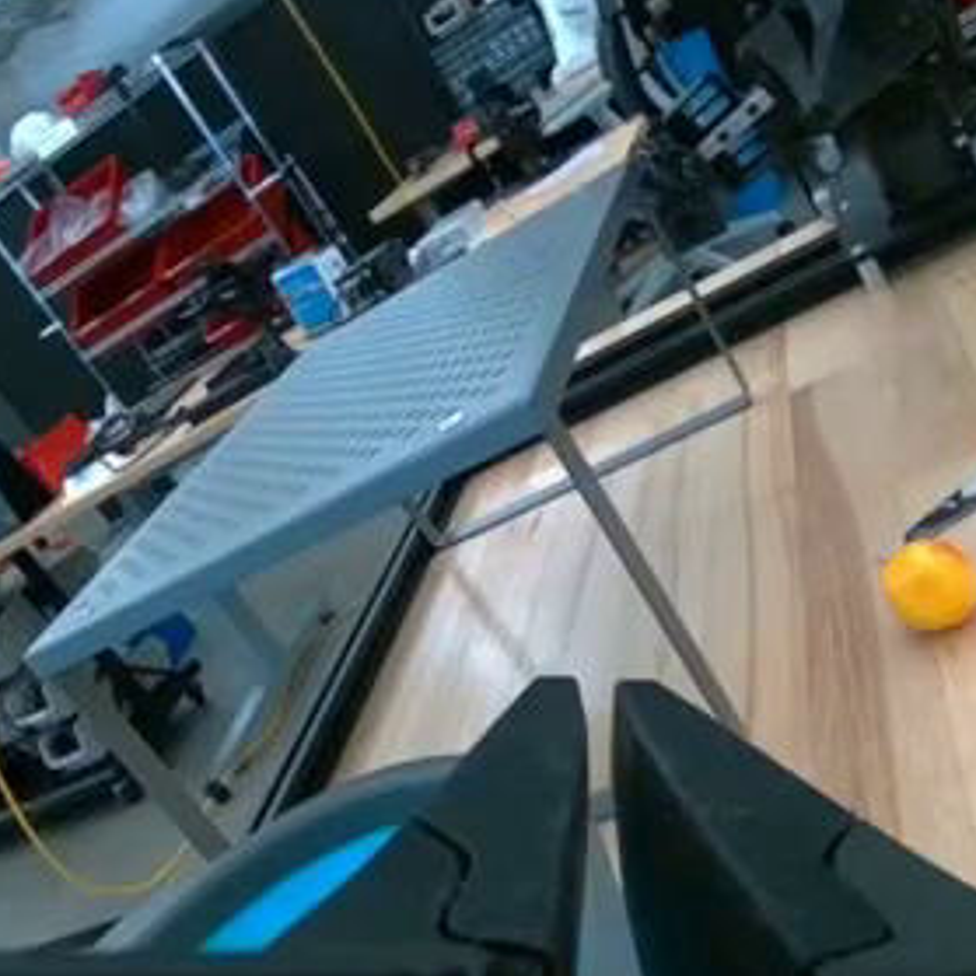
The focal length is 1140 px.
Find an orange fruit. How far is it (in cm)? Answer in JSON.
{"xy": [932, 585], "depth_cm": 37.9}
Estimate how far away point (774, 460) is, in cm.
57.5
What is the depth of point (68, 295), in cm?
503.1
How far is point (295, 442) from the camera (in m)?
0.471
